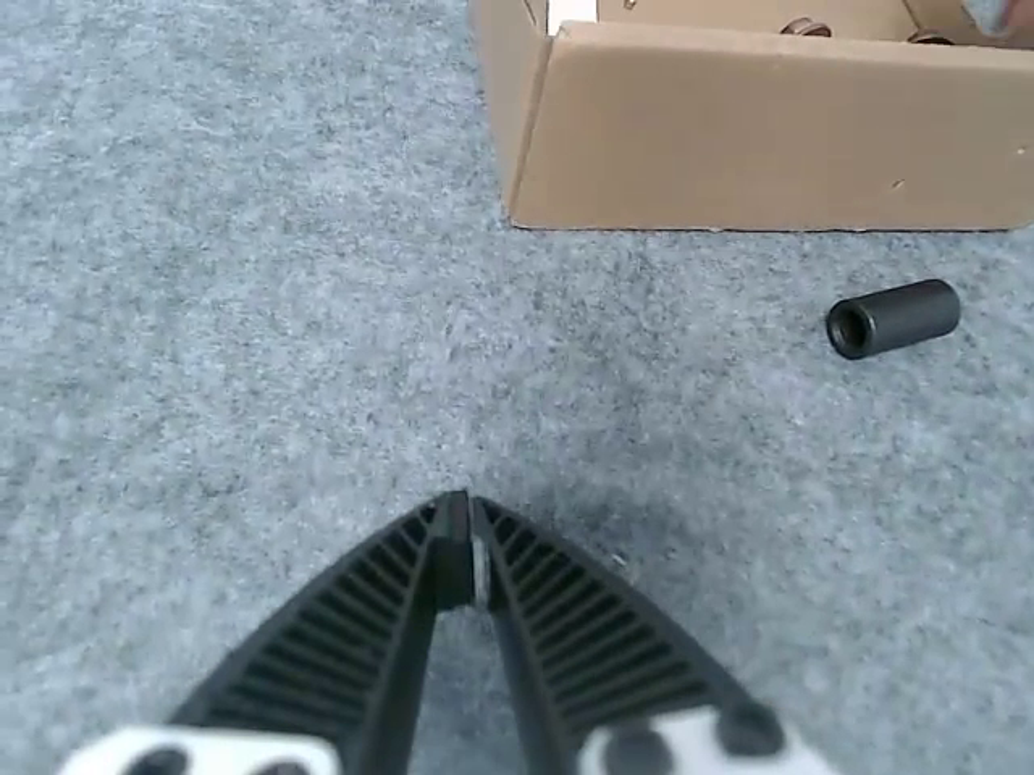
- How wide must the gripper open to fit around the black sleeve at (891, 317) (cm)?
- 1.7 centimeters
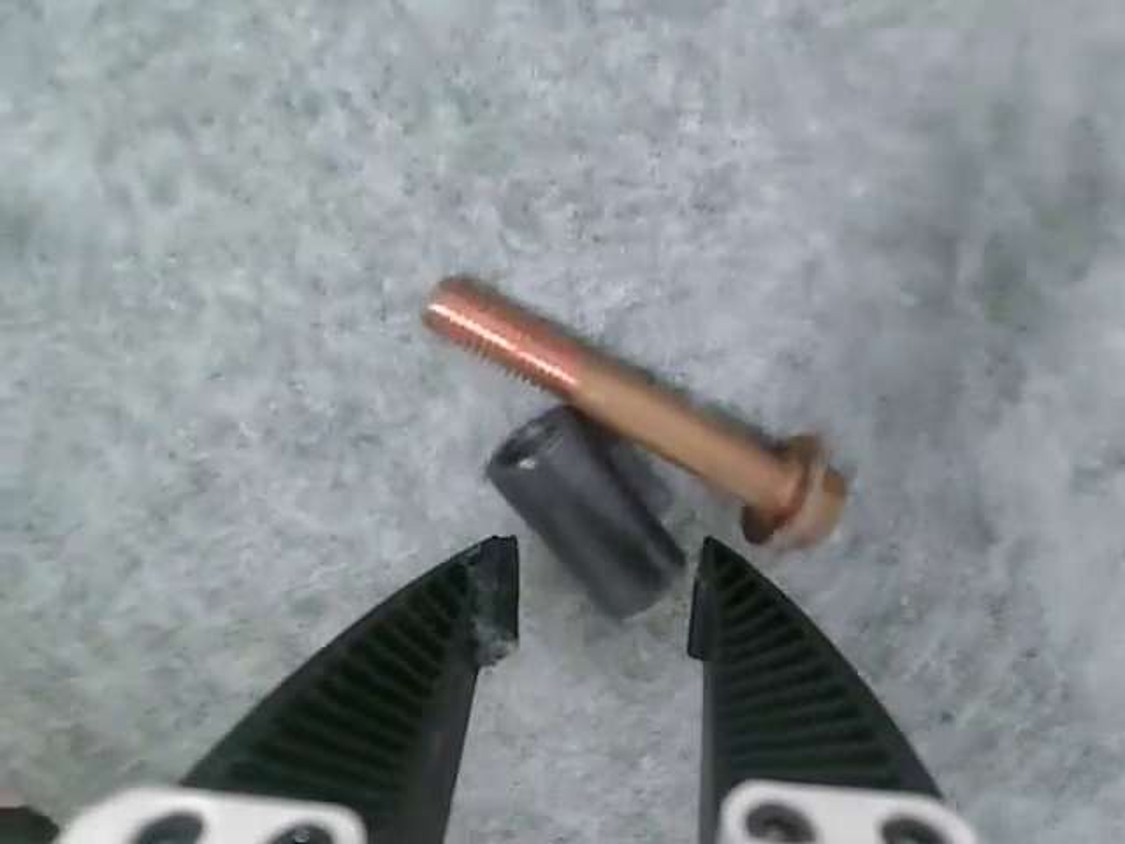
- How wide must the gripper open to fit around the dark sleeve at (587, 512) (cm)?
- 1.8 centimeters
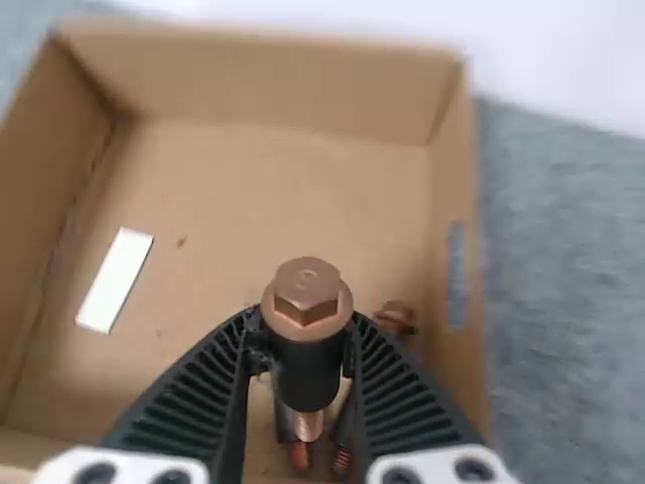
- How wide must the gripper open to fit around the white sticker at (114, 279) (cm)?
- 1.9 centimeters
